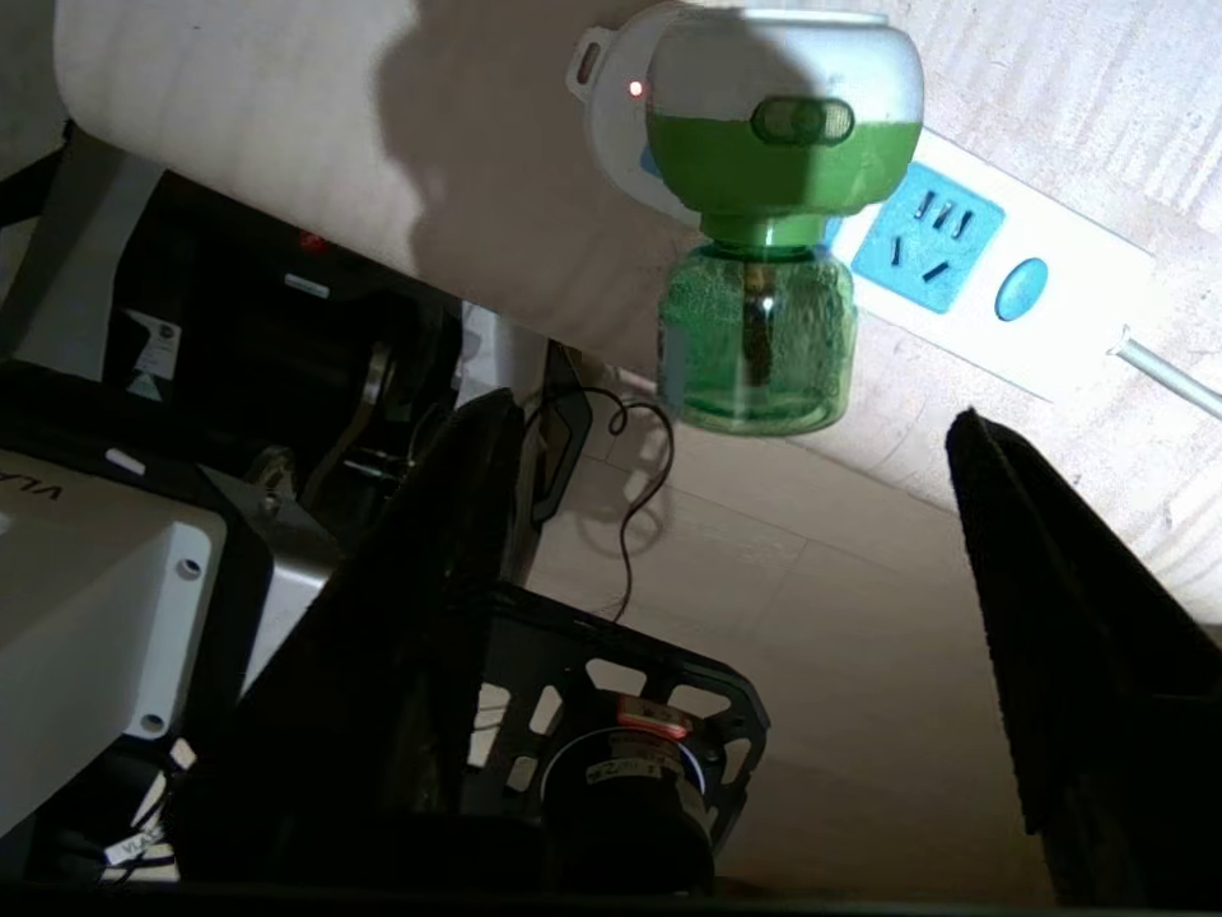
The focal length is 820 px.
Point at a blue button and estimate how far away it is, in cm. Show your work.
Location: (1021, 287)
Opposite edges: (997, 314), (1046, 265)
Span in pixels = √((1046 − 997)² + (314 − 265)²) = 69 px
True span ≈ 2.0 cm
Depth = focal length × true span / span in pixels = 820 × 2.0 / 69 = 23.8 cm
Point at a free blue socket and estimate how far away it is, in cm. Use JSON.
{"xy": [928, 237], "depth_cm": 24.4}
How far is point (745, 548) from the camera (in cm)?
130.8
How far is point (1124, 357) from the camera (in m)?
0.287
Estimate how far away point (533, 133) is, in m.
0.259
